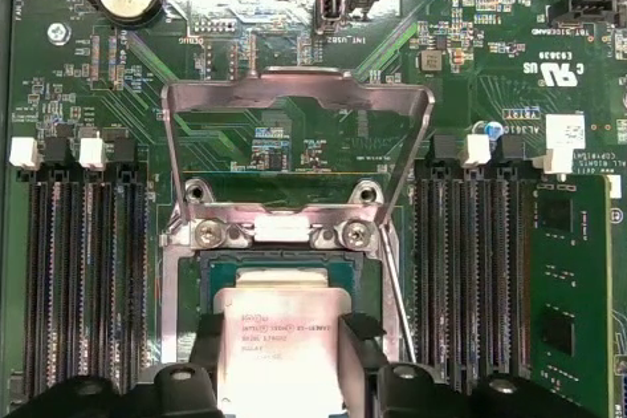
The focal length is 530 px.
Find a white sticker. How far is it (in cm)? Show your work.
Location: (565, 128)
Edge pixels: (546, 132), (585, 132)
Size in pixels = 585 - 546 = 39 px
Physical size ~ 1.3 cm
Distance from the camera = focal length * physical size / size in pixels = 530 * 1.3 / 39 = 17.7 cm
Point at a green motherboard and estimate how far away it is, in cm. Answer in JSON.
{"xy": [536, 29], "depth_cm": 17.6}
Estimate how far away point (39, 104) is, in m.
0.17
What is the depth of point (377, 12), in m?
0.18
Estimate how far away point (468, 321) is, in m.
0.17
